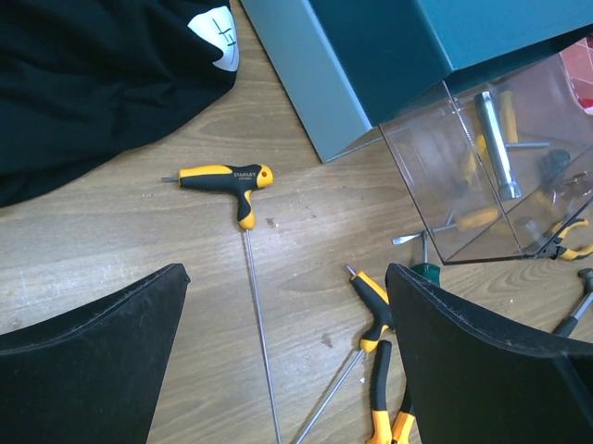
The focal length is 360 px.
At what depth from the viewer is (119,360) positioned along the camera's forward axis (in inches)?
3.82

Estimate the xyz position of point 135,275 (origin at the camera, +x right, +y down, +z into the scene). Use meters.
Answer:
(-0.120, 0.036, 0.265)

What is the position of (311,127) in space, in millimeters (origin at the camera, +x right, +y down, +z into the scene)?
(12, -93, 340)

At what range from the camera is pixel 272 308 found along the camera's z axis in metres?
0.305

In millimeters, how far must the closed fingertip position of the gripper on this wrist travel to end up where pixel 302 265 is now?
177

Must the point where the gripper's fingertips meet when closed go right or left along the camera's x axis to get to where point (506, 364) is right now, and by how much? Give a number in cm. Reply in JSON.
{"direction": "right", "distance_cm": 4.3}

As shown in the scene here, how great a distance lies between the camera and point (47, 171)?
0.239 m

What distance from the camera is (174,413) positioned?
25.8cm

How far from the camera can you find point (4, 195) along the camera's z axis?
0.224 metres

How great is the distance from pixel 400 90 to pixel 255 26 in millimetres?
178

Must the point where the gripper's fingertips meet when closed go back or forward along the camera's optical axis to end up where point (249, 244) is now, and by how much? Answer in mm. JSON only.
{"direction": "forward", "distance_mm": 154}

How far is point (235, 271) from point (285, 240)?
0.053m

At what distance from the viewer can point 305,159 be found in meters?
0.348

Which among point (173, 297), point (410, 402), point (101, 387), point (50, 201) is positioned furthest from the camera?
point (410, 402)

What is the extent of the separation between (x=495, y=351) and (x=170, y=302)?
107mm

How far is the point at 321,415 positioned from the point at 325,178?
0.701 feet

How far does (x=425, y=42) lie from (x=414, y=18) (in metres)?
0.016

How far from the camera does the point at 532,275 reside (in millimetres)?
465

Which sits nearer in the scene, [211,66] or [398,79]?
[398,79]

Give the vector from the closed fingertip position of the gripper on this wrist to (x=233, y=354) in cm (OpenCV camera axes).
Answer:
(-4.5, 8.2, 13.4)

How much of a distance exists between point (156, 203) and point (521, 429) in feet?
0.887

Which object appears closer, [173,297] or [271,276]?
[173,297]

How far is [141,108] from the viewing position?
0.896ft

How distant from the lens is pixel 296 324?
12.28 inches

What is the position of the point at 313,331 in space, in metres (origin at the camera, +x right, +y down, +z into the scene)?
(0.013, 0.092, 0.317)

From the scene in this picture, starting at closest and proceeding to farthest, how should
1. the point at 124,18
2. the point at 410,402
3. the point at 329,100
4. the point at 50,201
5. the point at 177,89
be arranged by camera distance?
the point at 124,18 < the point at 50,201 < the point at 177,89 < the point at 329,100 < the point at 410,402

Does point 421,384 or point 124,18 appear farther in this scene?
point 124,18
